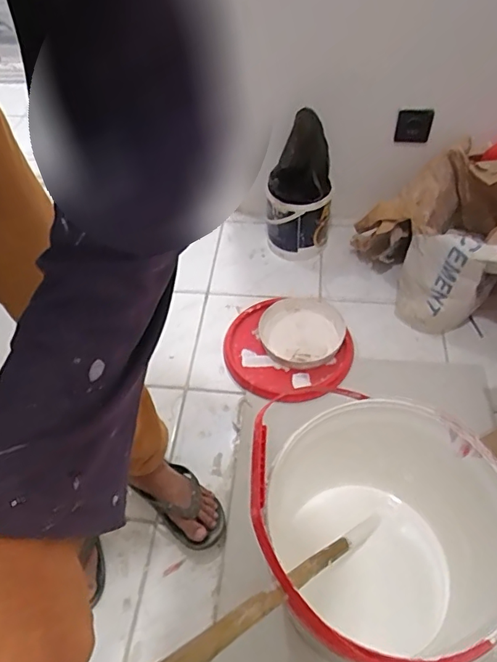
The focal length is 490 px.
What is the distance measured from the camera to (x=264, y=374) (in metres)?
1.185

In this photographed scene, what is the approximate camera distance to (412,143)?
1.336 meters

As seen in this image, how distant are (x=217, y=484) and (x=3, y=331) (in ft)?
2.476

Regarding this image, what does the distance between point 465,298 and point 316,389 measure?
1.350ft

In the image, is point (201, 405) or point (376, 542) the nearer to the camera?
point (376, 542)

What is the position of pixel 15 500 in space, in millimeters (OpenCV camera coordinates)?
(-101, 73, 213)

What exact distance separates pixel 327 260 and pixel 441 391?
0.626 meters

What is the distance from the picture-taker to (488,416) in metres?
1.079

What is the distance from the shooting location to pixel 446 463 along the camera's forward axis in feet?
2.328

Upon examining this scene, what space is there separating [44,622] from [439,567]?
0.777m

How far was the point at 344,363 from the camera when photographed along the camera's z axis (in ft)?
3.858

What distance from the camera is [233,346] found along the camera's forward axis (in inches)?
49.17

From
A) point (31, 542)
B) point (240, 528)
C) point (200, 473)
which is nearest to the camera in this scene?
point (31, 542)

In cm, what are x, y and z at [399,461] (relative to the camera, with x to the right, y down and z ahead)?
(23.9, 20.6, 77.8)

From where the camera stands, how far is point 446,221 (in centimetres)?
129.4

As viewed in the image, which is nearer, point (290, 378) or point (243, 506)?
point (243, 506)

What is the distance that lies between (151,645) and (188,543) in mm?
181

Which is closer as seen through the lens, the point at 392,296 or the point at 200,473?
the point at 200,473

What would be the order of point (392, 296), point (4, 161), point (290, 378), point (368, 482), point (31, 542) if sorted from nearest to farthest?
1. point (31, 542)
2. point (4, 161)
3. point (368, 482)
4. point (290, 378)
5. point (392, 296)

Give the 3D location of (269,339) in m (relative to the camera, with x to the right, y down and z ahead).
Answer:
(0.053, 0.021, 1.229)

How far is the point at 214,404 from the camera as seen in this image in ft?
3.839

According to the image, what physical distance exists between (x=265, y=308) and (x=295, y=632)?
0.748m

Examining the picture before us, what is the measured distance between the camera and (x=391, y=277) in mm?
1388
